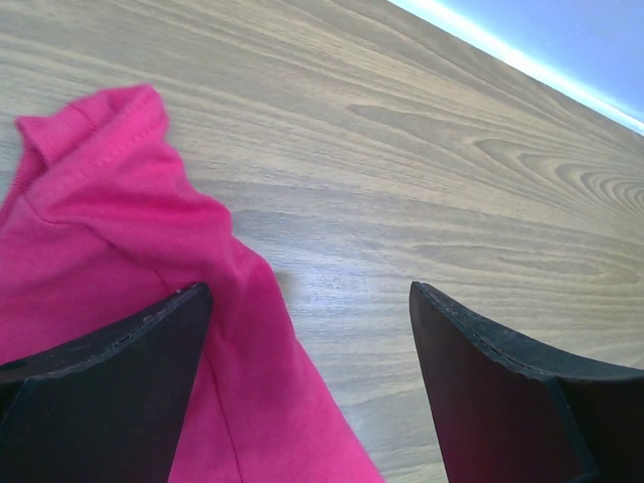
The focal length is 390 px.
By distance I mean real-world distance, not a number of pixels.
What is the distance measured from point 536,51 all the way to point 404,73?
127mm

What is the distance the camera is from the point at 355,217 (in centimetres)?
20.8

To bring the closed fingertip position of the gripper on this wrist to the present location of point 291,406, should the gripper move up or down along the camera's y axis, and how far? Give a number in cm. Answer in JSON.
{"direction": "down", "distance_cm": 5.0}

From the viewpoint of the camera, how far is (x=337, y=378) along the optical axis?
7.84 inches

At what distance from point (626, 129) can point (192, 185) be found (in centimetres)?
39.5

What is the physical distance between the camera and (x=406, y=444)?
0.721ft

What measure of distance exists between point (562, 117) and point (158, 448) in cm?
34.7

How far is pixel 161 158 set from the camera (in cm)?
15.2

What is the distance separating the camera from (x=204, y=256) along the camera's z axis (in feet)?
0.50

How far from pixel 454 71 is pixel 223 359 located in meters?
0.22

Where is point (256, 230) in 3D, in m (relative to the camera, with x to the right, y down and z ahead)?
(-0.031, -0.007, 0.181)

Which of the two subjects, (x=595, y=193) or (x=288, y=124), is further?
(x=595, y=193)

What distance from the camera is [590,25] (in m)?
0.25

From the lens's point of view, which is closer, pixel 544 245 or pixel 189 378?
pixel 189 378

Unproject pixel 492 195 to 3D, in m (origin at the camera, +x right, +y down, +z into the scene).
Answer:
(0.112, -0.034, 0.263)

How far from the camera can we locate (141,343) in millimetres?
96

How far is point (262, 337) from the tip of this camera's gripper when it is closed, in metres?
0.03

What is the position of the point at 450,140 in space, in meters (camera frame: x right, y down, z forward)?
(0.078, -0.067, 0.245)

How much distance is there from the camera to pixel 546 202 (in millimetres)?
294

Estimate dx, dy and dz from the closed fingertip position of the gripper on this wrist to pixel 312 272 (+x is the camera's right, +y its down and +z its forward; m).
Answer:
(0.000, -0.004, 0.045)

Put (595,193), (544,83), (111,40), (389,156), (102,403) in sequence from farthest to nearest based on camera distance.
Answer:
(595,193) > (544,83) > (389,156) > (111,40) > (102,403)

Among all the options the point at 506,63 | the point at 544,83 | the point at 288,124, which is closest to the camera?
the point at 288,124

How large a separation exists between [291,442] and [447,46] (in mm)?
242

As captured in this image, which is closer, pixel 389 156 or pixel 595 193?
pixel 389 156

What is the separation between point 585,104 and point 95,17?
35.4 centimetres

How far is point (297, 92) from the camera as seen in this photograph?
0.19 metres

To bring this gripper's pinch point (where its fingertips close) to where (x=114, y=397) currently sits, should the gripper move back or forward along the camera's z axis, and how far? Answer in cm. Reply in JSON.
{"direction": "back", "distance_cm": 6.6}
